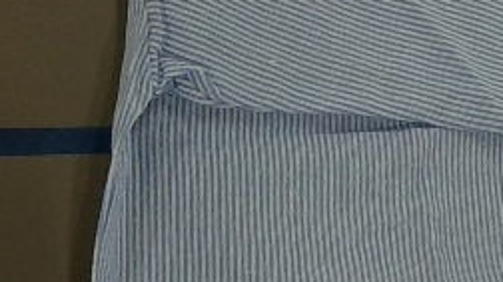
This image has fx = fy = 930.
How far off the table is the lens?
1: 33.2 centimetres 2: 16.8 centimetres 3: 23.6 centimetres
1
